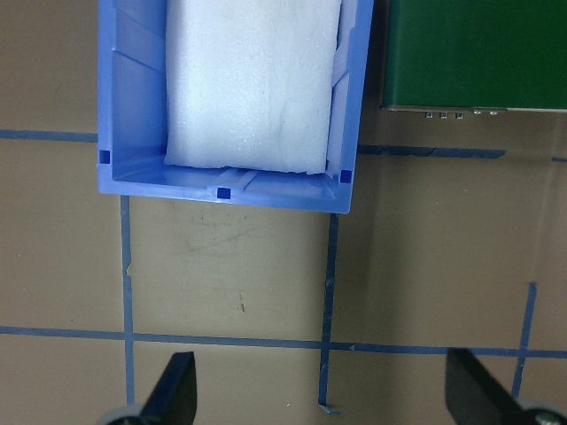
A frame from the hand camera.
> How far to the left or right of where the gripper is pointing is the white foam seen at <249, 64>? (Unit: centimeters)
5.0 cm to the left.
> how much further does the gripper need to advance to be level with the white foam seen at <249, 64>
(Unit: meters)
0.265 m.
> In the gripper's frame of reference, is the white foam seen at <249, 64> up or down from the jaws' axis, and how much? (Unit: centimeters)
17.6 cm up.
